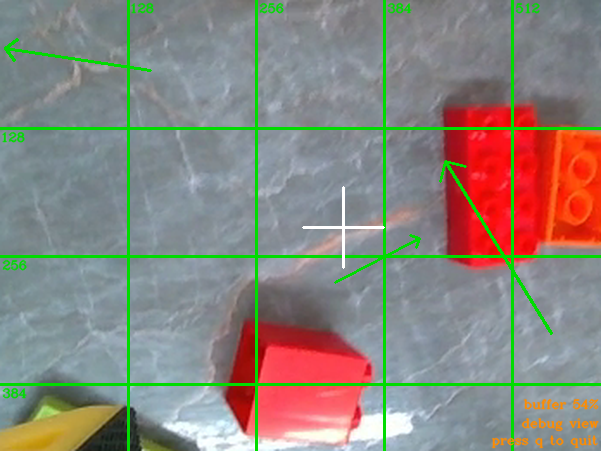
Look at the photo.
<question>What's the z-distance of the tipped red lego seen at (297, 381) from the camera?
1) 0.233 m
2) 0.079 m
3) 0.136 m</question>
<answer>1</answer>
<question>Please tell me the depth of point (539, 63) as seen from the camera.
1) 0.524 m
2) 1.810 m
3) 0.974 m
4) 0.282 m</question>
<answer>4</answer>
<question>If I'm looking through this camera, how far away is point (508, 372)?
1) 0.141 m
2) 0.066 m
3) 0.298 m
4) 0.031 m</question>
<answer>3</answer>
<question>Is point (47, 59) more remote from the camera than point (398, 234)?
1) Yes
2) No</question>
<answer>2</answer>
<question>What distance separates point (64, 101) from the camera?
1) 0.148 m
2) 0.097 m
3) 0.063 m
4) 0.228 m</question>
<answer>4</answer>
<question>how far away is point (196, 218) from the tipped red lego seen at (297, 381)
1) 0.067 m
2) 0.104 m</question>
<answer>1</answer>
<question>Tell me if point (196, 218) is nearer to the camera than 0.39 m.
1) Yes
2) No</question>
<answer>1</answer>
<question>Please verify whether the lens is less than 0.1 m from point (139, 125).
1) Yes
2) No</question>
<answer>2</answer>
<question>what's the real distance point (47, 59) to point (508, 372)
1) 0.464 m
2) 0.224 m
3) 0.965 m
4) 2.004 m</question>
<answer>2</answer>
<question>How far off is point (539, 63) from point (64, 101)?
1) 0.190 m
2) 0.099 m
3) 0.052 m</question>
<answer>1</answer>
